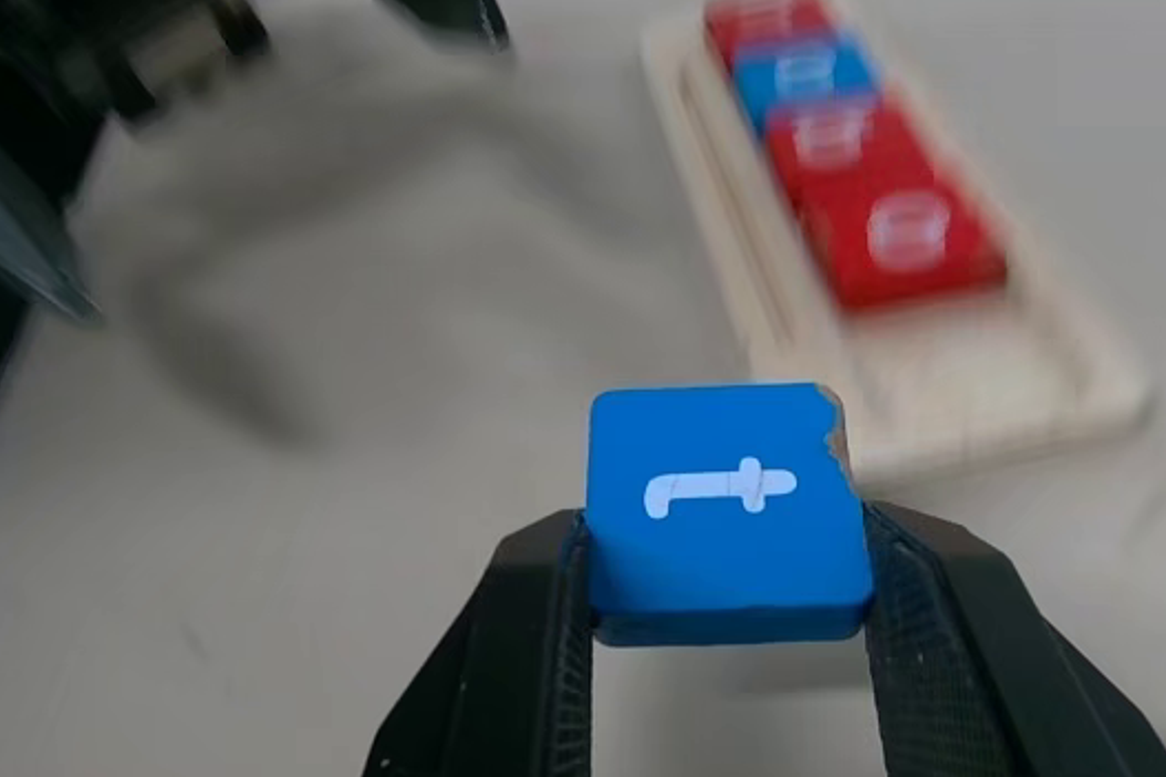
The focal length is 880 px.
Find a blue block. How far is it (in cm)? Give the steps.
Pixel: (722, 501)
Opposite edges: (587, 520), (861, 509)
Apparent span = √((861 − 587)² + (520 − 509)²) = 274 px
Actual span ≈ 3.0 cm
Depth = focal length × actual span ÷ apparent span = 880 × 3.0 ÷ 274 = 9.6 cm
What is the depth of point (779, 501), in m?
0.096
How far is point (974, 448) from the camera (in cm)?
13.0
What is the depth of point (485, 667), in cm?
6.8
